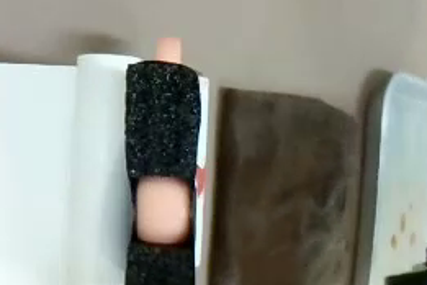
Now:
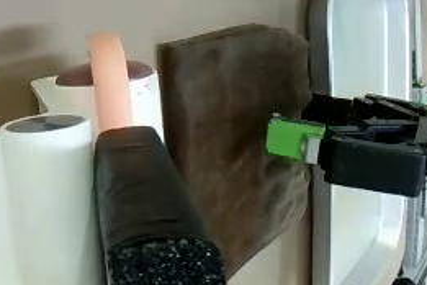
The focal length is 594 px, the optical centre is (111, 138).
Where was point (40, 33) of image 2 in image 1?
[121, 44]
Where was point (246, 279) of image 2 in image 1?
out of view
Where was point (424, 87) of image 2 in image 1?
out of view
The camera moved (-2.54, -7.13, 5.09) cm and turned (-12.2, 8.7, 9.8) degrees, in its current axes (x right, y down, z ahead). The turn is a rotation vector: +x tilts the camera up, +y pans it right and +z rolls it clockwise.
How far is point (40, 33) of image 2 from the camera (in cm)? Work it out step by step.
Match in image 1: (121, 44)
Lens distortion: small
Without the rotation = (121, 44) rotated by (12.2, -8.7, -9.8) degrees = (0, -86)
Disparity in y = -86 - 33 = -119 px
Pixels from centre = -86 - 138 = -224 px
Depth = (focal length * move down - pixels from centre * move ahead) / disparity = (594 * (-7.13) - (-224) * 5.09) / (-119) = (-4235.22 - (-1140.16)) / (-119) = -3095.06 / (-119) = 26.0 cm
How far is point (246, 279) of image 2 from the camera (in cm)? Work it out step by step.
Match in image 1: out of view, so can't triangulate
Depth: about 43.7 cm
